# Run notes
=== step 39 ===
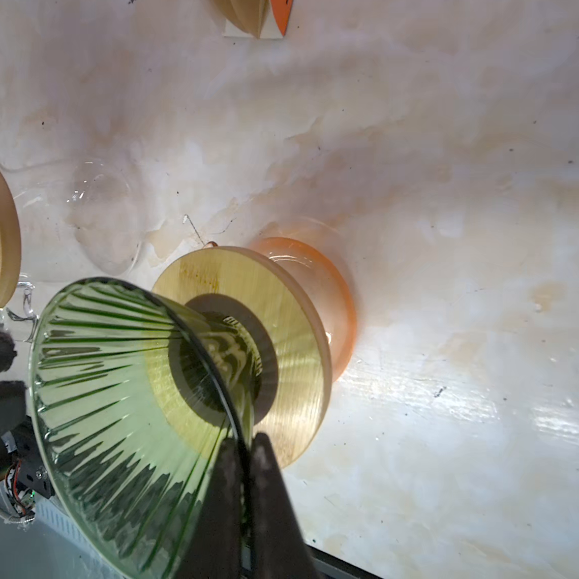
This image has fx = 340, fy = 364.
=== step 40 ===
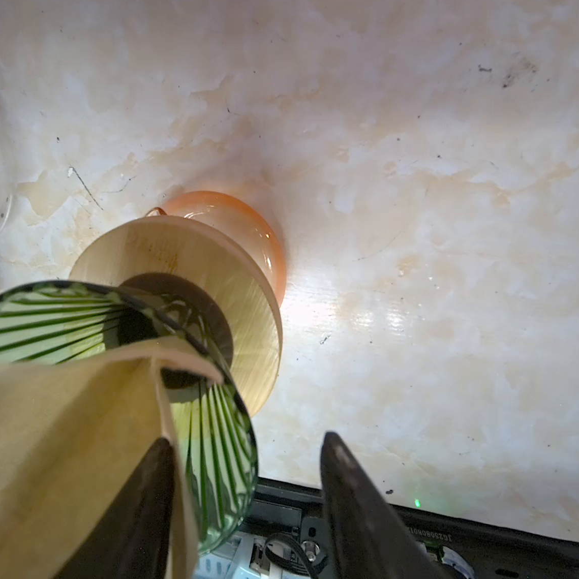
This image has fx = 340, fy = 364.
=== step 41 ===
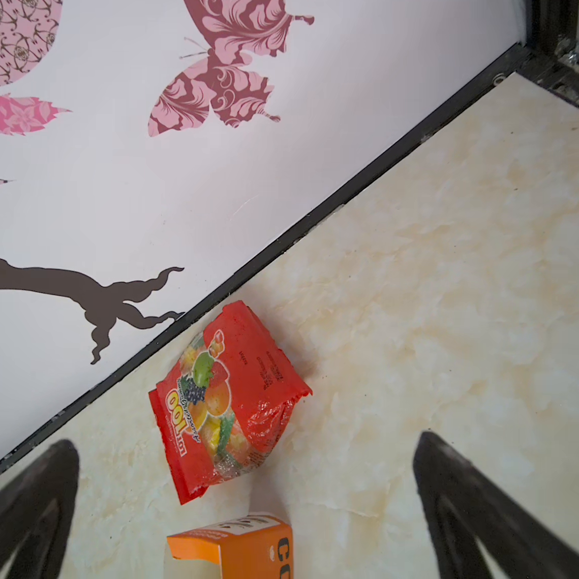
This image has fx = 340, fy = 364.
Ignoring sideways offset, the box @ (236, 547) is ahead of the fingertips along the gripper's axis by 2.9 inches.
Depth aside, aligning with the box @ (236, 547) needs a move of 0.2 inches to the left and 8.1 inches down.
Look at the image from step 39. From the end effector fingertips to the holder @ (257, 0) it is 8.8 inches.
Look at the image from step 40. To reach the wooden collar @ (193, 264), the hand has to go left.
